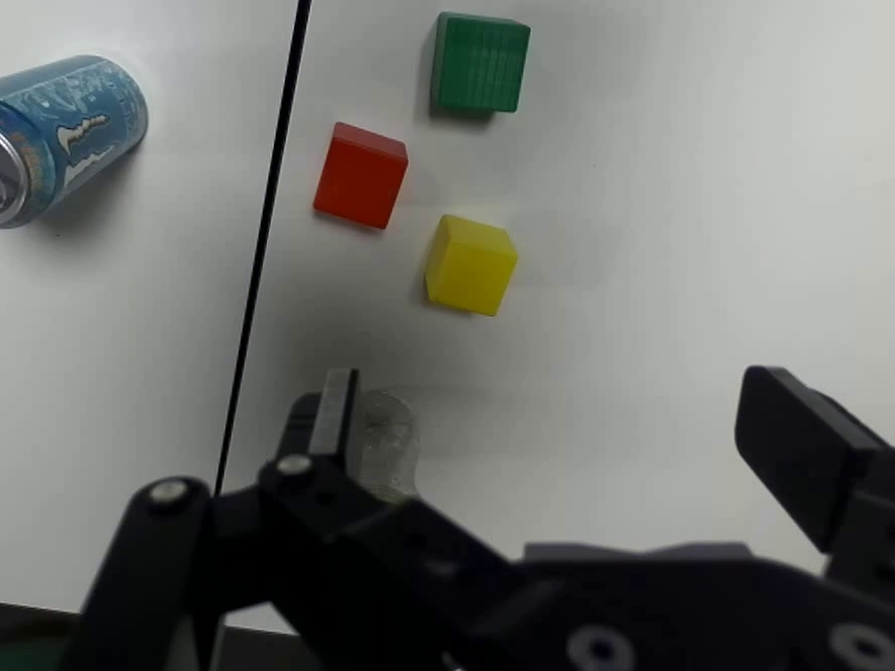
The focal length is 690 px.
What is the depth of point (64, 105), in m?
0.350
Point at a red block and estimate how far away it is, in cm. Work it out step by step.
Location: (363, 172)
Edge pixels: (324, 165), (399, 187)
Size in the image = sqrt((399 - 324)**2 + (187 - 165)**2) = 78 px
Physical size ~ 4.9 cm
Depth = focal length * physical size / size in the image = 690 * 4.9 / 78 = 43.3 cm
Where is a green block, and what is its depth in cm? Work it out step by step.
Location: (480, 48)
Edge pixels: (473, 109), (484, 17)
Size in the image = sqrt((484 - 473)**2 + (109 - 17)**2) = 93 px
Physical size ~ 5.2 cm
Depth = focal length * physical size / size in the image = 690 * 5.2 / 93 = 38.6 cm
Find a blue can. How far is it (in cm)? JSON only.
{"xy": [12, 138], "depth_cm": 30.7}
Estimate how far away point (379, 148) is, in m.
0.434
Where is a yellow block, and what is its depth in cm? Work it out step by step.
Location: (471, 258)
Edge pixels: (458, 307), (483, 224)
Size in the image = sqrt((483 - 458)**2 + (307 - 224)**2) = 87 px
Physical size ~ 6.2 cm
Depth = focal length * physical size / size in the image = 690 * 6.2 / 87 = 49.2 cm
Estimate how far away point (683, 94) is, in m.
0.471
